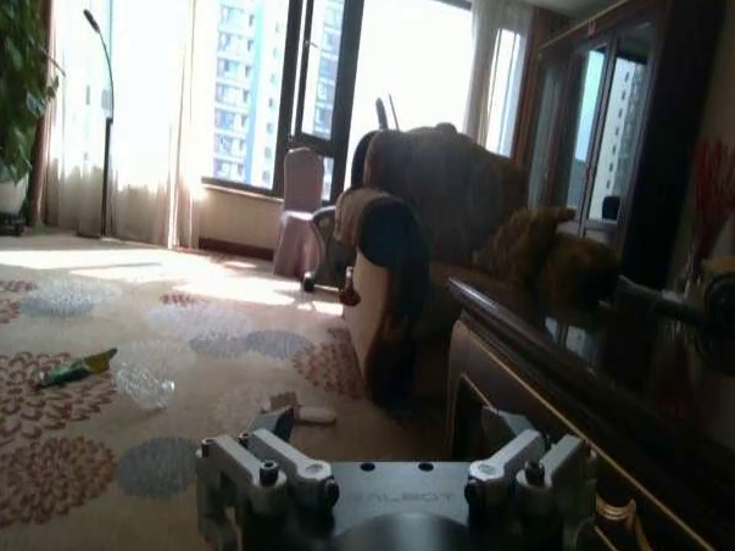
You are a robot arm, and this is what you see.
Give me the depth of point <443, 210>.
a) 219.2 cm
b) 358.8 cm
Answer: a)
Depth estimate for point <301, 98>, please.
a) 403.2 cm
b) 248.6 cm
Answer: a)
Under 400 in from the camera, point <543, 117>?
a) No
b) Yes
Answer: b)
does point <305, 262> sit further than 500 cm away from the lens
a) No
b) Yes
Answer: a)
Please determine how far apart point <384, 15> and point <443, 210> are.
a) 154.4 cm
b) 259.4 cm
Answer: b)
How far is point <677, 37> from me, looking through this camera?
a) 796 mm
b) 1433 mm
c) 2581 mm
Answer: c)
